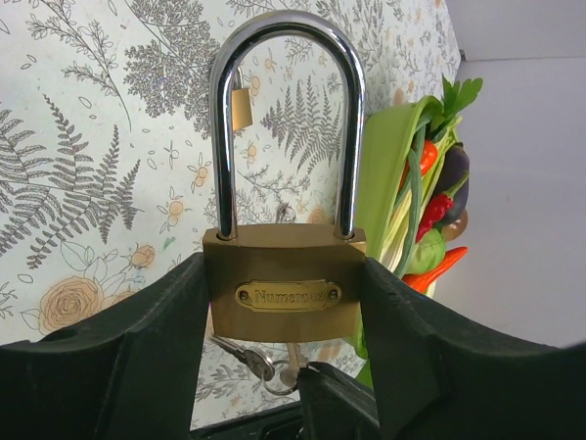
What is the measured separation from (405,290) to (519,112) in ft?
2.71

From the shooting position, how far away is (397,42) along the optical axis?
1.814 feet

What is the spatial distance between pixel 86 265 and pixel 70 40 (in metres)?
0.14

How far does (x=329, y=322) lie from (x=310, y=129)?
12.12 inches

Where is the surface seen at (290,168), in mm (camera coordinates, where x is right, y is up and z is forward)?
(-3, 55, 407)

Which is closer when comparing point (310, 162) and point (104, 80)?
point (104, 80)

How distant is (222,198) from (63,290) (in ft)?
0.56

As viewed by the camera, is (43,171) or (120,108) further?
(120,108)

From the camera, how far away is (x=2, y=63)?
0.19m

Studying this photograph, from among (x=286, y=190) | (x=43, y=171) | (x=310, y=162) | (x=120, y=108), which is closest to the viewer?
(x=43, y=171)

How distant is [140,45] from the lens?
24.5 centimetres

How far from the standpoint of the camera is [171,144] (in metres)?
0.28

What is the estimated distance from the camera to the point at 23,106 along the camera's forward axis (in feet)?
0.66

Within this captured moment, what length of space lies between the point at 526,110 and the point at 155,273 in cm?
79.1

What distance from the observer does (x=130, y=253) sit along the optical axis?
0.894ft

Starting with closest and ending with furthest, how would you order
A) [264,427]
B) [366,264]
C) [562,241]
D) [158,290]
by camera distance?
[158,290]
[366,264]
[264,427]
[562,241]

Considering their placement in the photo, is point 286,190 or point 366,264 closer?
point 366,264

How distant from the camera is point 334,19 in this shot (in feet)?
1.36

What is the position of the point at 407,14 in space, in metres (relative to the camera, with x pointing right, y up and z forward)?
(0.169, 0.302, 0.561)

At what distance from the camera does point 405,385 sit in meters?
0.08

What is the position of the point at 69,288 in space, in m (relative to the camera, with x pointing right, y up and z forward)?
(-0.142, -0.044, 0.242)

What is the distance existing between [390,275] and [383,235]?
12.92 inches

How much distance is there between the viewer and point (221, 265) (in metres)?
0.14
